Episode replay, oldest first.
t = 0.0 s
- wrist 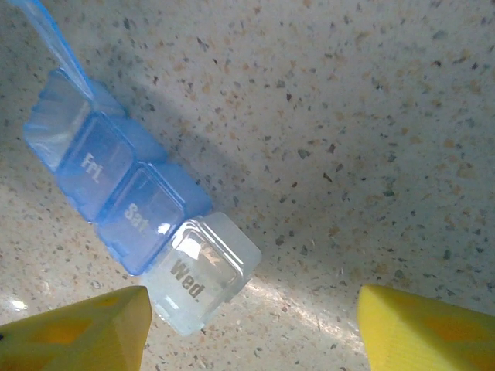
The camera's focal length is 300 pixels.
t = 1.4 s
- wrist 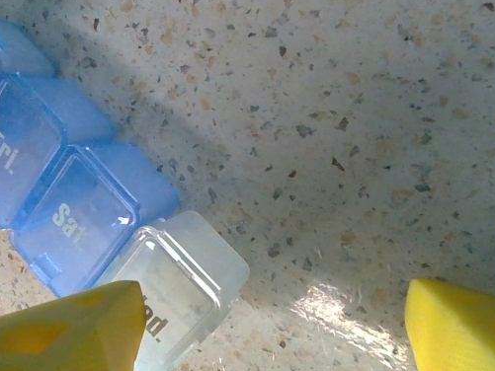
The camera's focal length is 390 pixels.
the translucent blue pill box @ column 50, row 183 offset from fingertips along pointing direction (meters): 0.019
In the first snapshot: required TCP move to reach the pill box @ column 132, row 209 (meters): left by 0.045, then up by 0.015, then forward by 0.030
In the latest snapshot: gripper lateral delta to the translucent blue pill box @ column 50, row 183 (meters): left by 0.058
